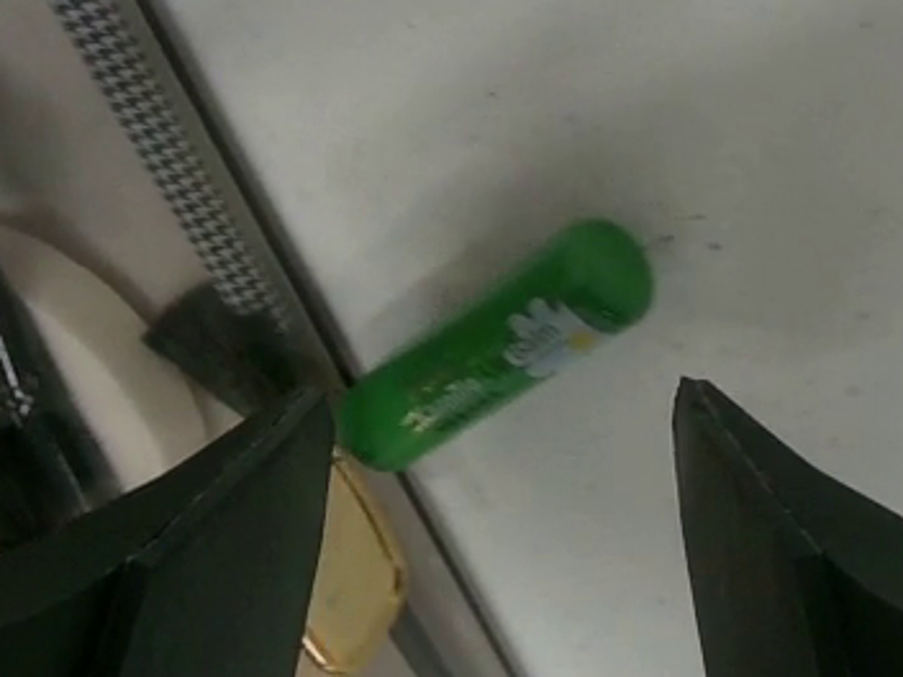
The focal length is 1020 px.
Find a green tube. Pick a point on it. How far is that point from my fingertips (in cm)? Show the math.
Where the fingertips would meet: at (500, 405), depth ≈ 14.9 cm
Green tube: at (578, 291), depth ≈ 15.3 cm
Ahead = object depth − fingertip depth = 15.3 − 14.9 = 0.4 cm
Right of the fingertips ≈ 1.2 cm
Down from the fingertips ≈ -1.7 cm
Total distance = √(ahead² + right² + down²) = √(0.4² + 1.2² + (-1.7)²) = 2.1 cm
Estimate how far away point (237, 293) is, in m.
0.194
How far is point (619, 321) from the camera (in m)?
0.155
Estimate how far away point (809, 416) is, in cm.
16.7
